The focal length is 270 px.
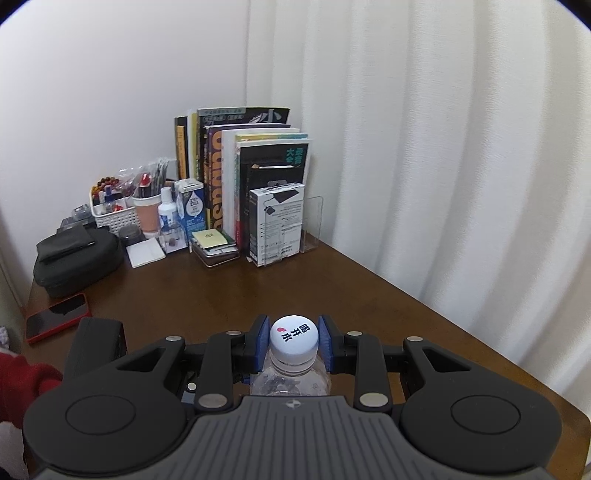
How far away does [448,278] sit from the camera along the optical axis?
1.424 ft

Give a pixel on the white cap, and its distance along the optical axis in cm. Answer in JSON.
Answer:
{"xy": [294, 337], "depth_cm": 12.4}

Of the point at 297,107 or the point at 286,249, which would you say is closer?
the point at 286,249

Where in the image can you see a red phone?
[57,318]

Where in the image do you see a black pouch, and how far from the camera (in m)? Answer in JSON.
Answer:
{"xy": [74, 262], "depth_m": 0.408}

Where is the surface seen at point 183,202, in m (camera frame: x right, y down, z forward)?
(-0.227, -0.108, 0.534)

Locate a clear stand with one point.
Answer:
[277,225]

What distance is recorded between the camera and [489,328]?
0.405 metres

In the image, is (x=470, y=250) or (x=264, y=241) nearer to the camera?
(x=470, y=250)

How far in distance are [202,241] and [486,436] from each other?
1.818 feet

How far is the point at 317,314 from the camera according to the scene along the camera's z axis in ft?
1.430

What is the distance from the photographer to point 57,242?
43.0cm

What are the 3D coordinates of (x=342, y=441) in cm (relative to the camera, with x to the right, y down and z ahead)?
(1.0, 3.7, 4.4)

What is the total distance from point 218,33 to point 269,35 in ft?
0.535

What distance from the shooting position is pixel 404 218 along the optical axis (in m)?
0.473

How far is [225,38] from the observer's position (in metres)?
0.633

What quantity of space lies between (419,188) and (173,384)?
474 millimetres

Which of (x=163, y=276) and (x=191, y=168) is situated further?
(x=191, y=168)

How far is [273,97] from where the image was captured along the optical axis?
65.2cm

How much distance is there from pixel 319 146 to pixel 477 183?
352mm

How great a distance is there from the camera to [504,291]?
373 mm
